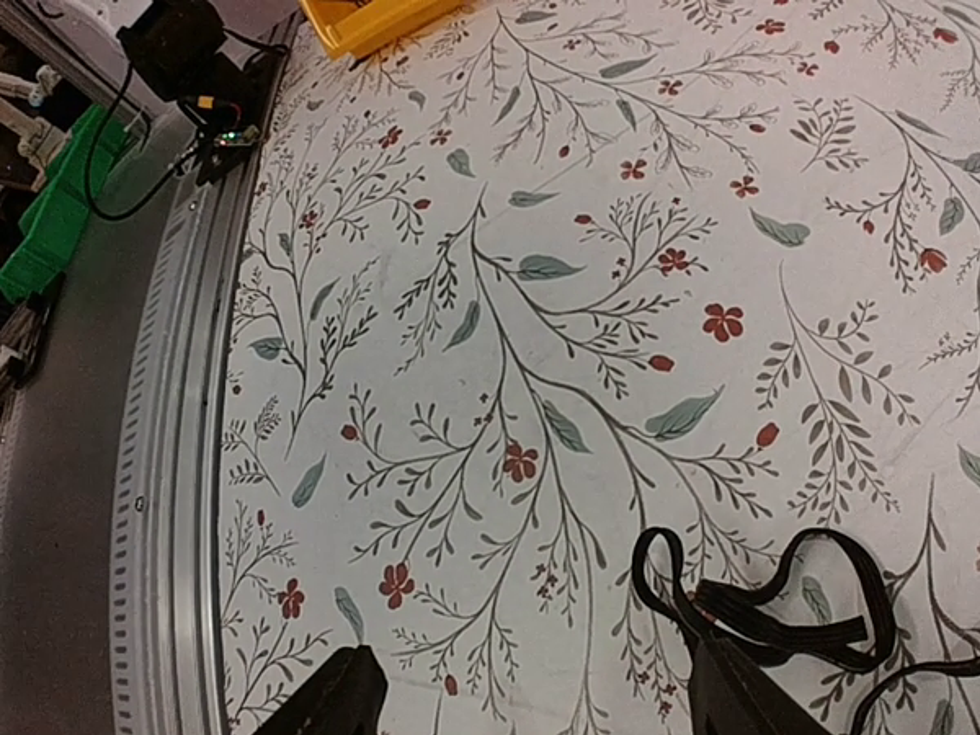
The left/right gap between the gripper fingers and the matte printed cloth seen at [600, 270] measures 1.2 inches to the right.
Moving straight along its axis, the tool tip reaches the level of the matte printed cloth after 6.7 inches.
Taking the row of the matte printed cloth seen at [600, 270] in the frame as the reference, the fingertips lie below it.
